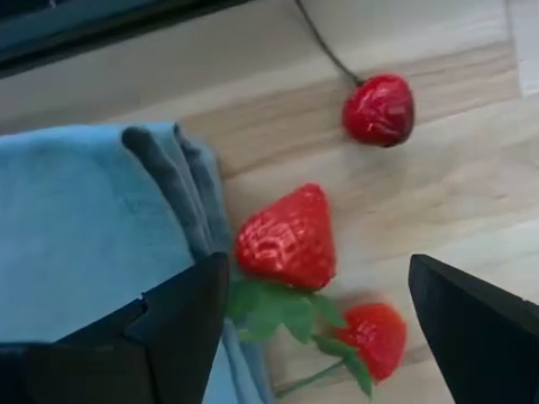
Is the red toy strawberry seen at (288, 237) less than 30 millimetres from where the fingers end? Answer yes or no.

Yes

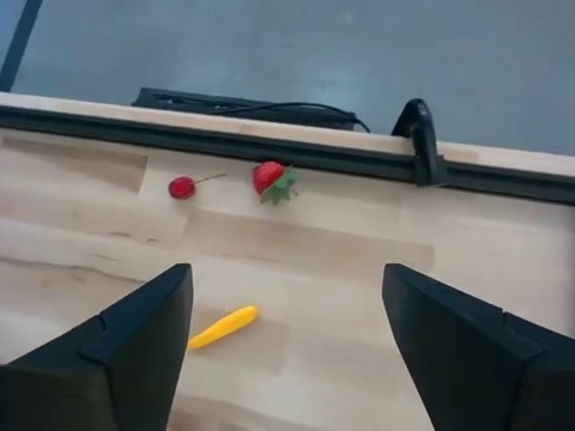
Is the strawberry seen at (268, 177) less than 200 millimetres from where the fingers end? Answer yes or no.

No

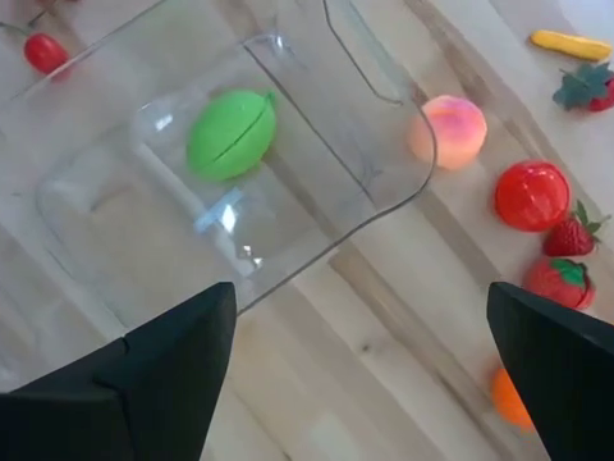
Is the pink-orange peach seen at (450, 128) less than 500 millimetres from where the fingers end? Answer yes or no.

Yes

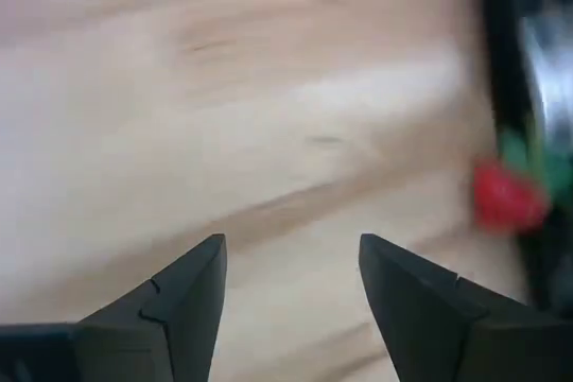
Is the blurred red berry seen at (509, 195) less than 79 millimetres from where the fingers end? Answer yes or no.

No

